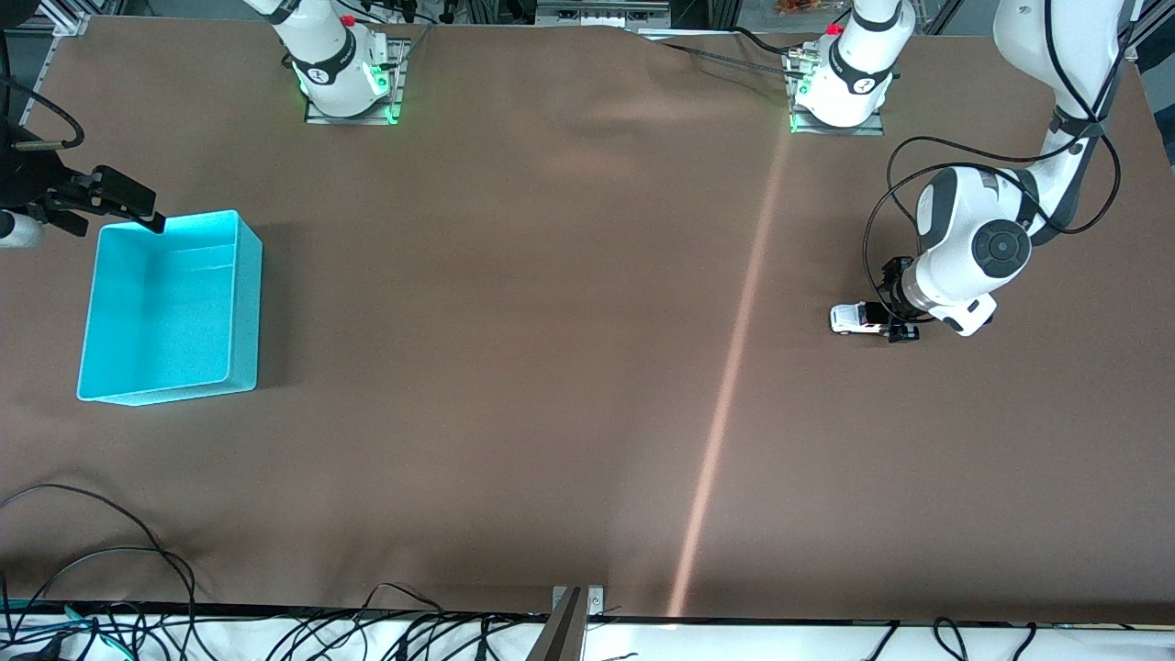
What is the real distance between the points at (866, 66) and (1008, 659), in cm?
103.0
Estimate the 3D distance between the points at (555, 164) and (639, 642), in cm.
88.2
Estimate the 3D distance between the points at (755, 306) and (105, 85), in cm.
144.4
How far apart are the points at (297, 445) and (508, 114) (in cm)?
76.4
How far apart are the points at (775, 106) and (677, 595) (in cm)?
97.5
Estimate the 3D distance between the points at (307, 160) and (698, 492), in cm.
100.6
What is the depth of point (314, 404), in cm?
106.2
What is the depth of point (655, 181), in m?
1.205
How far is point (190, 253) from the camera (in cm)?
115.3
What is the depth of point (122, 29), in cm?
133.3
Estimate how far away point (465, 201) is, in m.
1.188
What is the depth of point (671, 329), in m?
1.106
